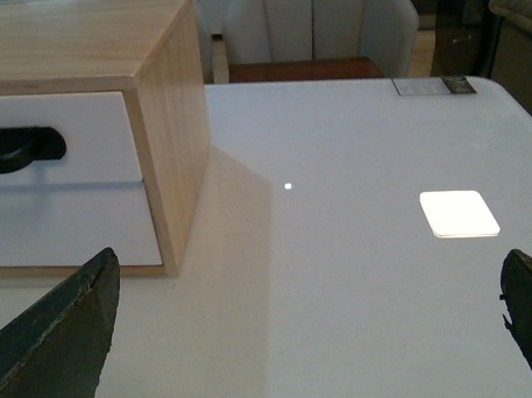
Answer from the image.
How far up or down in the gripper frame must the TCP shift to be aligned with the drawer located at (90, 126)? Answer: Down by 8.4 cm
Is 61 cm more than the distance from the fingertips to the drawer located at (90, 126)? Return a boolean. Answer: True
